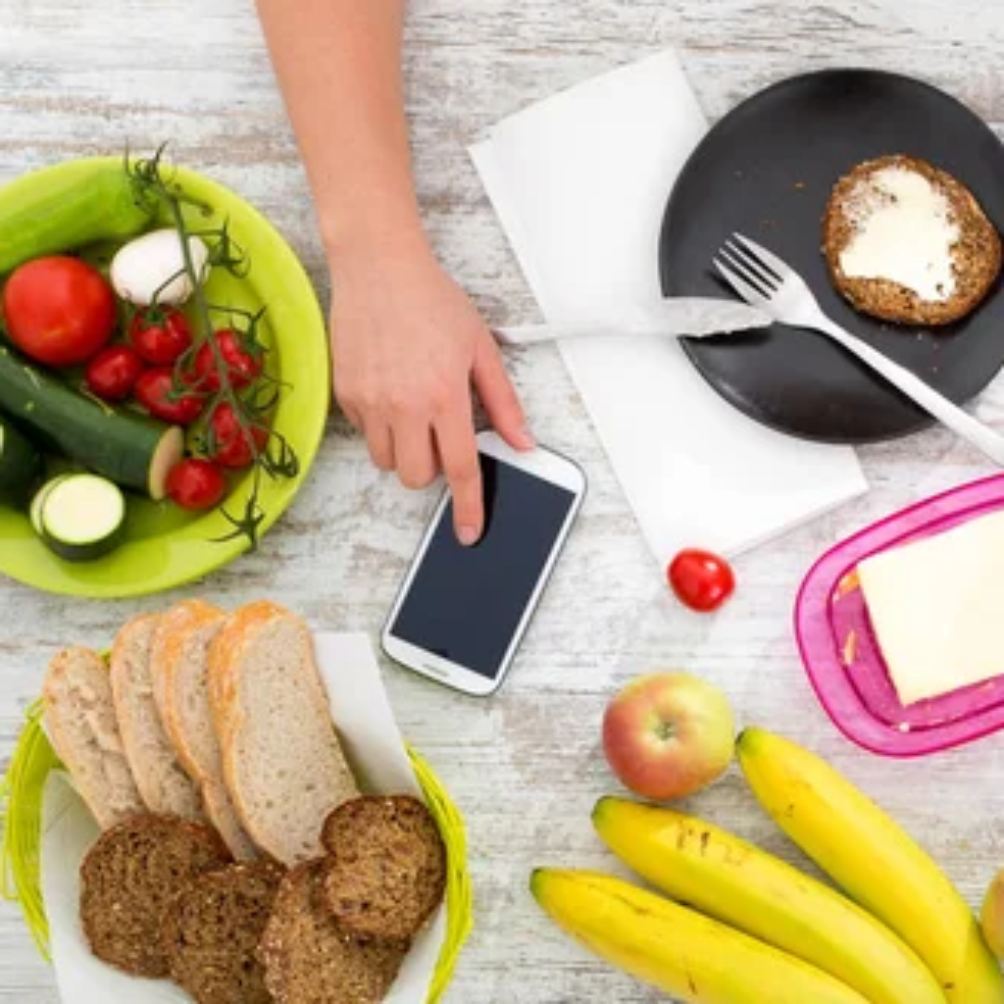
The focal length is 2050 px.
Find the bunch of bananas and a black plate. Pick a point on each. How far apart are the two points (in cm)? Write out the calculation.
Bunch of bananas: pixel (806, 938), depth ≈ 111.2 cm
Black plate: pixel (788, 212), depth ≈ 115.3 cm
Difference across the image ≈ 40.1 cm
Depth difference = 115.3 − 111.2 = 4.1 cm
Total distance = √(difference across the image² + depth difference²) = √(40.1² + 4.1²) = 40.3 cm
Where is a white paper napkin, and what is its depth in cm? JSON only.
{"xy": [601, 267], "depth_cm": 117.1}
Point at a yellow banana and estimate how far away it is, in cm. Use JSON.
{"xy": [886, 892], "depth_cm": 112.4}
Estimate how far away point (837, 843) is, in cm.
111.9
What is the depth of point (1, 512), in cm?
112.2
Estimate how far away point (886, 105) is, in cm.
115.0
